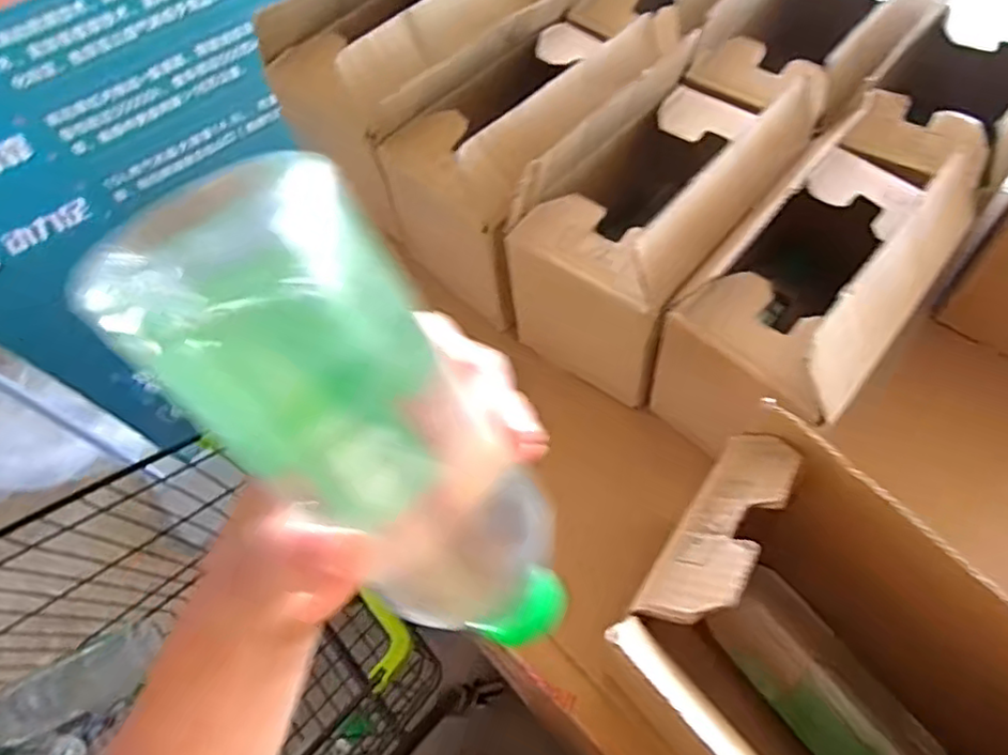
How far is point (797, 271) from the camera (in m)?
0.459
